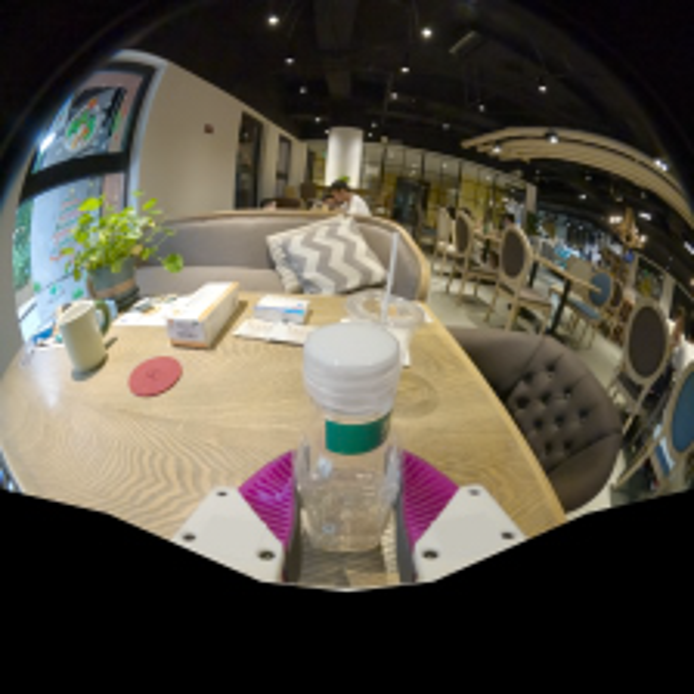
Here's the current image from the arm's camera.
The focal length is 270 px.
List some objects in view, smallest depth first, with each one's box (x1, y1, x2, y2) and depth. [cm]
- clear plastic cup: [347, 288, 424, 362], 27.9 cm
- red round coaster: [130, 356, 183, 397], 29.7 cm
- white tissue box: [167, 282, 239, 347], 35.2 cm
- white tissue box: [254, 294, 310, 325], 46.7 cm
- grey zigzag pillow: [282, 217, 387, 294], 116.2 cm
- grey sofa: [136, 211, 431, 301], 136.4 cm
- round back chair: [499, 226, 533, 291], 183.5 cm
- round back chair: [452, 214, 474, 257], 246.6 cm
- round back chair: [437, 208, 452, 245], 340.6 cm

